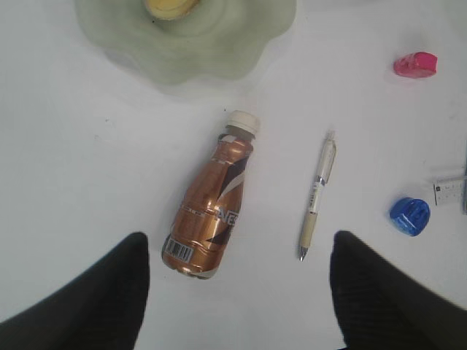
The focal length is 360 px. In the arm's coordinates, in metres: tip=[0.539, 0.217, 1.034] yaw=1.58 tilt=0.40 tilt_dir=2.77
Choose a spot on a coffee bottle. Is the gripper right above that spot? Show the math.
Coffee bottle: pixel (210, 200)
Where the gripper would land: (200, 197)
Error right in the image: about 0.009 m
Error up in the image: about -0.002 m
Image right, in the arm's axes = (cos(yaw), sin(yaw)) = (cos(1.58), sin(1.58)) = (-0.009, 1.000)
Image up, in the arm's axes = (-sin(yaw), cos(yaw)) = (-1.000, -0.009)
Move = error right * image right + error up * image up = 0.009 * (-0.009, 1.000) + (-0.002) * (-1.000, -0.009) = (0.002, 0.009) m
New position = tip + move = (0.539, 0.217) + (0.002, 0.009) = (0.541, 0.226) m
Distance to move = sqrt(0.002^2 + 0.009^2) = 0.009 m
Lined up (within 0.02 m)? 0.009 < 0.02, so yes
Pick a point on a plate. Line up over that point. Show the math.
Plate: pixel (219, 51)
Where the gripper would land: (200, 197)
Error right in the image: about 0.021 m
Error up in the image: about 0.152 m
Image right, in the arm's axes = (cos(yaw), sin(yaw)) = (cos(1.58), sin(1.58)) = (-0.009, 1.000)
Image up, in the arm's axes = (-sin(yaw), cos(yaw)) = (-1.000, -0.009)
Move = error right * image right + error up * image up = 0.021 * (-0.009, 1.000) + 0.152 * (-1.000, -0.009) = (-0.152, 0.020) m
New position = tip + move = (0.539, 0.217) + (-0.152, 0.020) = (0.387, 0.237) m
Distance to move = sqrt((-0.152)^2 + 0.020^2) = 0.153 m
Lined up to begin with (within 0.02 m)? 0.153 >= 0.02, so no
